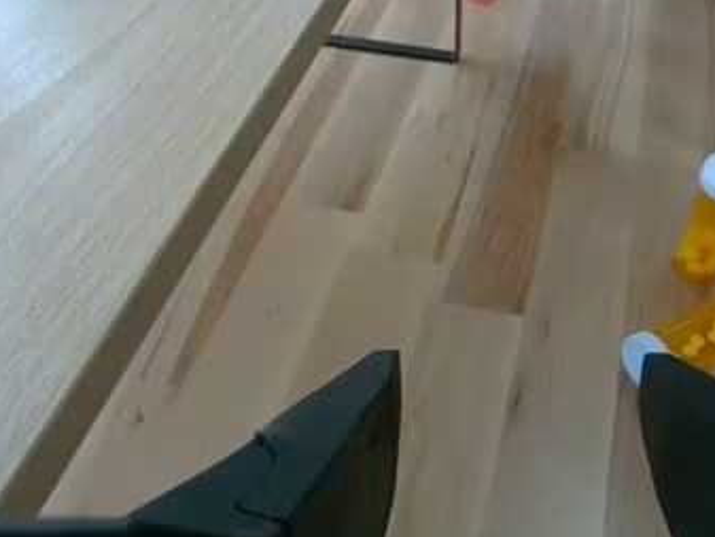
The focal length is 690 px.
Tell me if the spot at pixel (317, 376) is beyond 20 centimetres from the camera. yep
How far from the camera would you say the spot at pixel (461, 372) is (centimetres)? roughly 29.5 centimetres
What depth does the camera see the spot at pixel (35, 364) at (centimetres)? roughly 14.0 centimetres
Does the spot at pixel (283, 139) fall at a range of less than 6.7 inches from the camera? nope
